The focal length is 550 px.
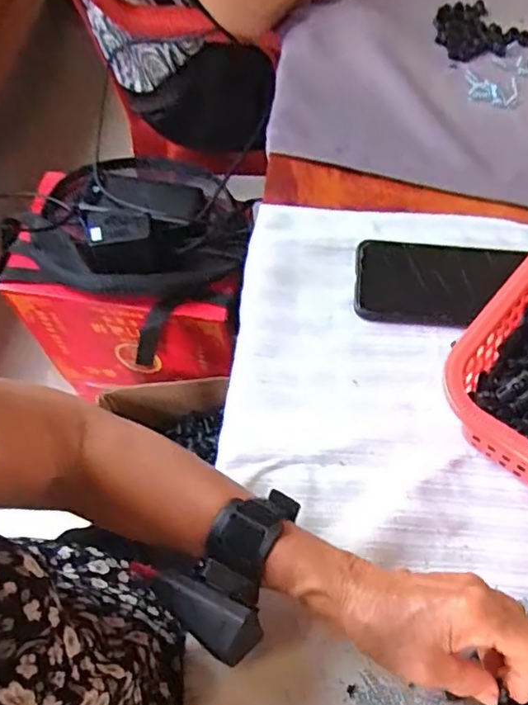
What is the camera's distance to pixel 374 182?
574 millimetres

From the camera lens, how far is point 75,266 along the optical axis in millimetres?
802

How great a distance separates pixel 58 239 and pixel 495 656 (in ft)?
2.38

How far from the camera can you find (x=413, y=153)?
22.80 inches

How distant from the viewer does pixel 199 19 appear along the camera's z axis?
73.9 cm

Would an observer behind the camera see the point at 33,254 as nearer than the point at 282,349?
No

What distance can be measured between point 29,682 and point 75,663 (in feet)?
0.11

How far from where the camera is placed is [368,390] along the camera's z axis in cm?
44.9

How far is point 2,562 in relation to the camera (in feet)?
0.79

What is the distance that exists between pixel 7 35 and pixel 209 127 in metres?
0.70

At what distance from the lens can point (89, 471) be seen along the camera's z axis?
0.33 meters

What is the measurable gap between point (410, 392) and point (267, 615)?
0.691 ft

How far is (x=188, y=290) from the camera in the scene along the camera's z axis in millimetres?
782

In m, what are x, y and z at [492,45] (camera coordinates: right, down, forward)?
(0.254, -0.298, 0.677)

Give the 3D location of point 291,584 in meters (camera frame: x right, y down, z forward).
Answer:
(0.016, 0.133, 0.286)

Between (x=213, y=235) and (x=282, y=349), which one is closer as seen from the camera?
(x=282, y=349)

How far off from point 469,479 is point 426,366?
0.10m

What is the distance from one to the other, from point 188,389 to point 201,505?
528 mm

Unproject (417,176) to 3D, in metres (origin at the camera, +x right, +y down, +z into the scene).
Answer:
(0.153, -0.146, 0.572)

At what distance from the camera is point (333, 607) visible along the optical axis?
271mm
